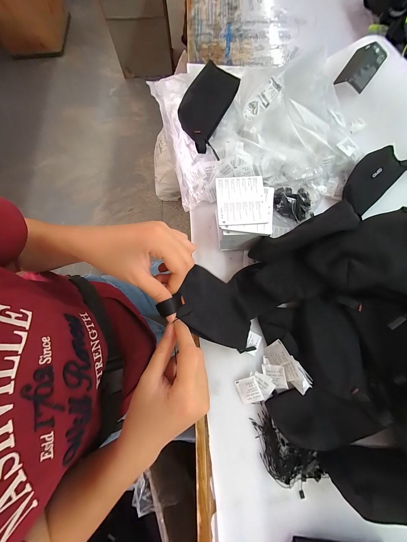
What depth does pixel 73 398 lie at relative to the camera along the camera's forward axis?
21.1 cm

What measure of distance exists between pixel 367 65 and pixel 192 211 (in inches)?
23.76

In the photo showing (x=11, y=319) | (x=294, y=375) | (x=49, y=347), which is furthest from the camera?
(x=294, y=375)

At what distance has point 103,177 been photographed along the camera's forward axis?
138.2cm

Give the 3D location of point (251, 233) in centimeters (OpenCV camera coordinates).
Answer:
(8.7, -6.7, 35.6)

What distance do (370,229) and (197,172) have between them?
34.7 cm

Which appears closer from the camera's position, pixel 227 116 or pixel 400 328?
pixel 400 328

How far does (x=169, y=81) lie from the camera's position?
0.515 m

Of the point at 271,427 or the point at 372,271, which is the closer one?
the point at 372,271

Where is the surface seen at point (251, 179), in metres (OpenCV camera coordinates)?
(0.093, -0.177, 0.382)

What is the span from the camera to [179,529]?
449 millimetres

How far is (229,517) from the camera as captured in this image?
321mm

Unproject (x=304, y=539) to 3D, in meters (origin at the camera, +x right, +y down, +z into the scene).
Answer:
(0.154, 0.413, 0.303)

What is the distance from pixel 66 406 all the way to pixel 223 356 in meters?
0.256

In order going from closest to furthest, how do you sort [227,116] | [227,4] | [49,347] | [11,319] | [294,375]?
[11,319]
[49,347]
[294,375]
[227,116]
[227,4]

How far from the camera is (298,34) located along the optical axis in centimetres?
66.4

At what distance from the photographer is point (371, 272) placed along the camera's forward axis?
11.98 inches

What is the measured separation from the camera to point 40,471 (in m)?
0.175

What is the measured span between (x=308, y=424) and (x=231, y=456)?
0.468ft

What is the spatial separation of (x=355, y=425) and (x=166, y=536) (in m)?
0.491

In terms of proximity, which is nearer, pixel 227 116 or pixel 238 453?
pixel 238 453

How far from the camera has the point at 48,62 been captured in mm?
1730

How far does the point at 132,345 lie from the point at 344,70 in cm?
87.5
